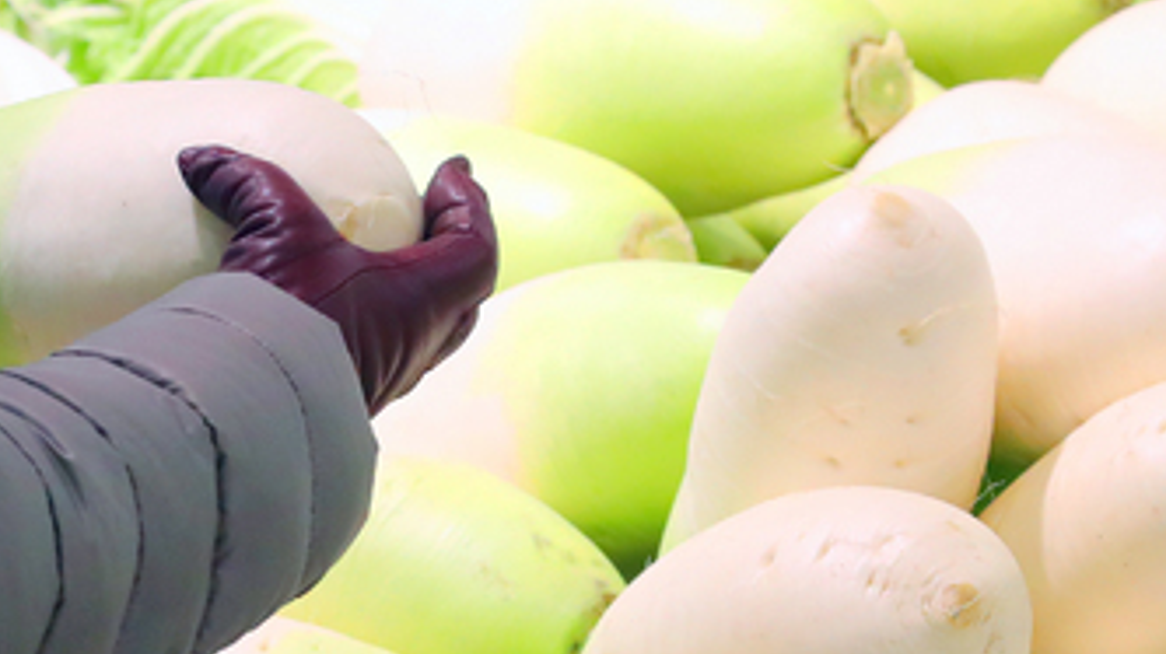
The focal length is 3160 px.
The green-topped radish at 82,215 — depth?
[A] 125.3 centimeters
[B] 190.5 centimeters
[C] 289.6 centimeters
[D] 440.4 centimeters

[A]

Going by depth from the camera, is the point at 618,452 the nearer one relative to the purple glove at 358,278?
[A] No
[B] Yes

[A]

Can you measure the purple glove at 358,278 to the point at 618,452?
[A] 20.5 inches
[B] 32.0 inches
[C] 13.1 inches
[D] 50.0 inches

[A]

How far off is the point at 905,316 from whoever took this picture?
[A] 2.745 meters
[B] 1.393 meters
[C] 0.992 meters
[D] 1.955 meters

[B]

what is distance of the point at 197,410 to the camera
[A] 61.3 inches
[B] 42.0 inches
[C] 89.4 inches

[B]

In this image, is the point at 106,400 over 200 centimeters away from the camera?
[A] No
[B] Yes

[A]

